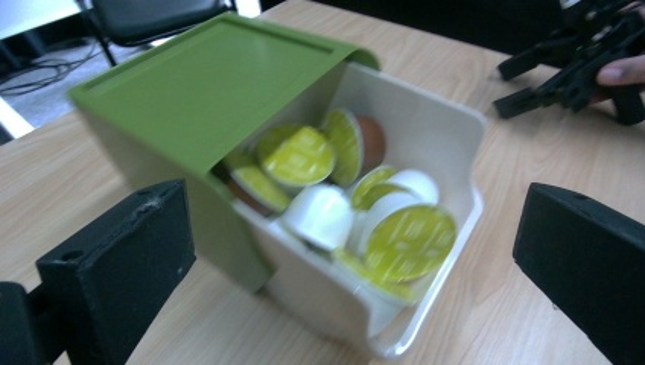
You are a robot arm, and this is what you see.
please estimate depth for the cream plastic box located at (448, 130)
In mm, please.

219 mm

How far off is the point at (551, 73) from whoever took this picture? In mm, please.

414 mm

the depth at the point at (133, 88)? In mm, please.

200 mm

